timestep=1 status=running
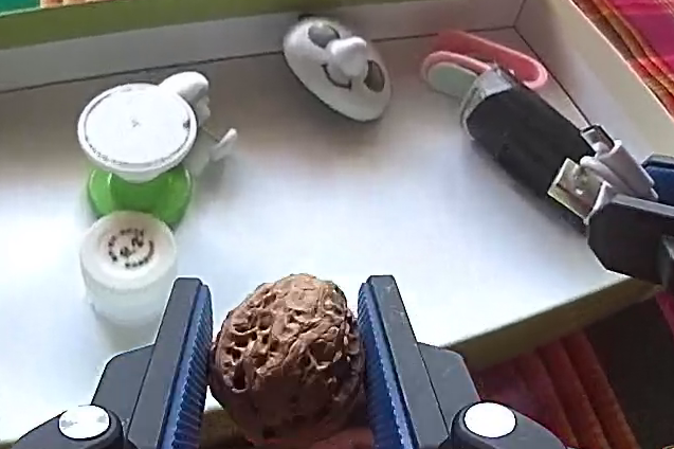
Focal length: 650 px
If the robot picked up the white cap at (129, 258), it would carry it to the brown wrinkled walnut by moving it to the right in the frame.
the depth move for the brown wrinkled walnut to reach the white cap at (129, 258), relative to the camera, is farther
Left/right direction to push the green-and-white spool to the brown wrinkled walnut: right.
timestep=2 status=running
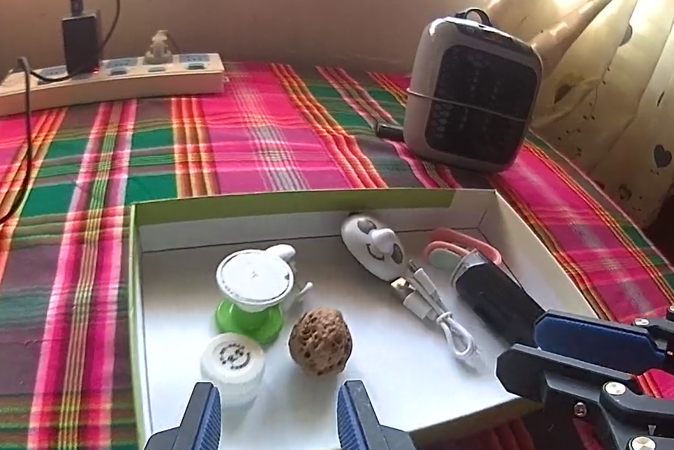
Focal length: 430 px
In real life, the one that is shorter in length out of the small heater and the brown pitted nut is the brown pitted nut.
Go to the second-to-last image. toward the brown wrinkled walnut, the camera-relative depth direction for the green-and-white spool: closer
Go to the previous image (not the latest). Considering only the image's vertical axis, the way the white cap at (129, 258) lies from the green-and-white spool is down.
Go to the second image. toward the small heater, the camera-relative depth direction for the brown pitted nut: farther
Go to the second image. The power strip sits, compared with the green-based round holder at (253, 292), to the left in the photo.
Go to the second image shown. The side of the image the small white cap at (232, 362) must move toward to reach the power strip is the left.
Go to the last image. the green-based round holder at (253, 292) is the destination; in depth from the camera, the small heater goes closer
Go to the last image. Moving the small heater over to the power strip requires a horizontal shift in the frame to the left.
